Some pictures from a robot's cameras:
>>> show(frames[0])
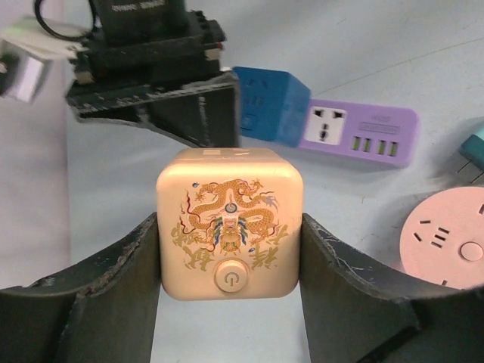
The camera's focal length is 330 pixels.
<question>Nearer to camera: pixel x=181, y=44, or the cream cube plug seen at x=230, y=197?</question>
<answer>the cream cube plug seen at x=230, y=197</answer>
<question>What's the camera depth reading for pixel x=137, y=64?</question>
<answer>19.5 cm</answer>
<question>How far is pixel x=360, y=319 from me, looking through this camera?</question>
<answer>6.8 cm</answer>
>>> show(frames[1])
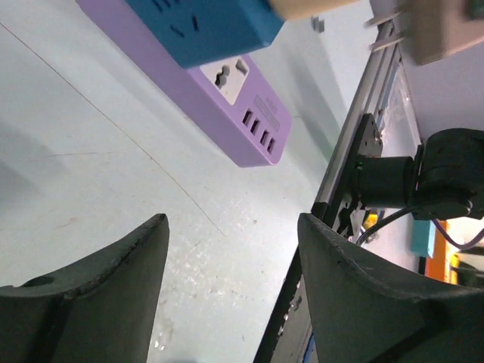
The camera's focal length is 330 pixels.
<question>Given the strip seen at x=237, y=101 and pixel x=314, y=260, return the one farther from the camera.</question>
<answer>the strip seen at x=237, y=101</answer>
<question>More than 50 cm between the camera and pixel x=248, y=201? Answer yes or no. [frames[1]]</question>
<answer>no</answer>
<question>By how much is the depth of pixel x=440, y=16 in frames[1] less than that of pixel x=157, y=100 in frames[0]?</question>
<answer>5.6 cm</answer>
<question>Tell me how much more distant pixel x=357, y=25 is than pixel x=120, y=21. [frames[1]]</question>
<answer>28.4 cm</answer>
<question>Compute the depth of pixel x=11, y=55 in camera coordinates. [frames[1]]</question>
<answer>14.1 cm</answer>
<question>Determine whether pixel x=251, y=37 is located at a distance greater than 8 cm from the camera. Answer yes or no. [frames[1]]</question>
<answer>yes</answer>
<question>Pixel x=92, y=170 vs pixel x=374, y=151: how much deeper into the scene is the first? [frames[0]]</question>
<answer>22.5 cm</answer>
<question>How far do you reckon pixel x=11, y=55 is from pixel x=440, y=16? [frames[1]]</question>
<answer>18.5 cm</answer>
